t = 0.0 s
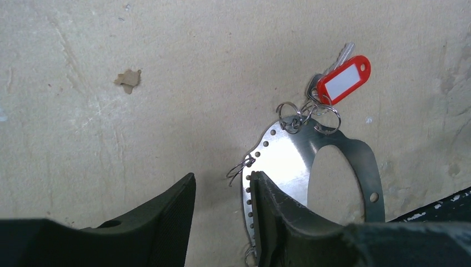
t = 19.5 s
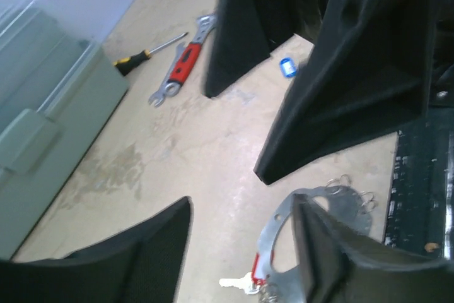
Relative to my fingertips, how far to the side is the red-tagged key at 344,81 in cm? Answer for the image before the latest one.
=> Estimate: 8.7 cm right.
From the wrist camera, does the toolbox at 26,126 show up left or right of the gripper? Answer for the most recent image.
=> Left!
